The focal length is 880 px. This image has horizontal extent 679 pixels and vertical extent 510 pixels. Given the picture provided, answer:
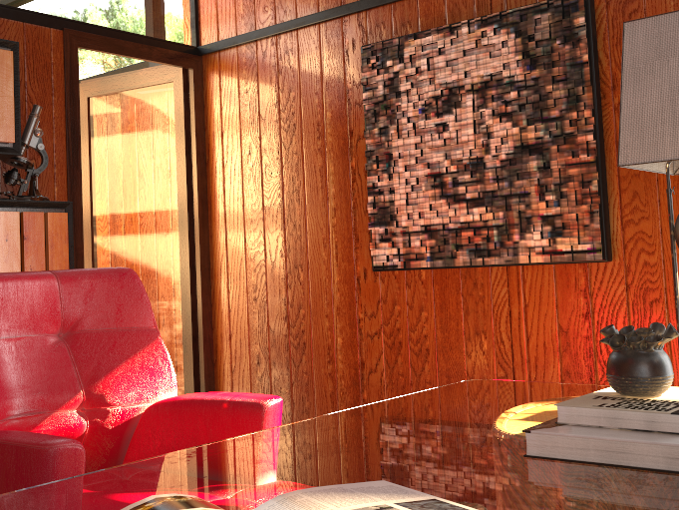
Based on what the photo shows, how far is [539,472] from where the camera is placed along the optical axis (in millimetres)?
1245

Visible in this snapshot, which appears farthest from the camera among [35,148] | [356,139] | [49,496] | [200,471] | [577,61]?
[356,139]

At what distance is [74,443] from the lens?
4.94 feet

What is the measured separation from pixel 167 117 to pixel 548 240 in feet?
6.45

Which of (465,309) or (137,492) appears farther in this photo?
(465,309)

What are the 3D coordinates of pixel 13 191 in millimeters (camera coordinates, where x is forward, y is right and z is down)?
(3235, -1212, -237)

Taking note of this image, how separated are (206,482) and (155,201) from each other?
298 cm

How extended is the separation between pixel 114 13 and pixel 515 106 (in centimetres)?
177

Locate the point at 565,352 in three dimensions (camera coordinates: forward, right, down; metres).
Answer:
(2.96, 0.74, 0.32)

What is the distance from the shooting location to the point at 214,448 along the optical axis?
1.50 m

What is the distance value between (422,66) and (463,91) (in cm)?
20

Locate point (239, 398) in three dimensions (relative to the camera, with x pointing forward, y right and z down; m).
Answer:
(1.93, -0.22, 0.31)

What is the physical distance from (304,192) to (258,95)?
1.65 ft

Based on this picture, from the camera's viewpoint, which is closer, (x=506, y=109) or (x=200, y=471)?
(x=200, y=471)

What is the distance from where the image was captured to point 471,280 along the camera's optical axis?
3176 mm

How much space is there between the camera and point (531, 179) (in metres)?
2.95

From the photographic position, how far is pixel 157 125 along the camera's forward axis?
409 centimetres

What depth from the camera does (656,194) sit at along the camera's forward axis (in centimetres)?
277

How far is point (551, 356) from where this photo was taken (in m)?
2.99

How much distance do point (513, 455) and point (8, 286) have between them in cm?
127

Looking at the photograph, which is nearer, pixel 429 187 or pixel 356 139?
pixel 429 187

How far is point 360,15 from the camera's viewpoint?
345 centimetres

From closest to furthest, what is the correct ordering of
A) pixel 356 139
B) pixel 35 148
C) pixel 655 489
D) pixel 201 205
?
1. pixel 655 489
2. pixel 35 148
3. pixel 356 139
4. pixel 201 205
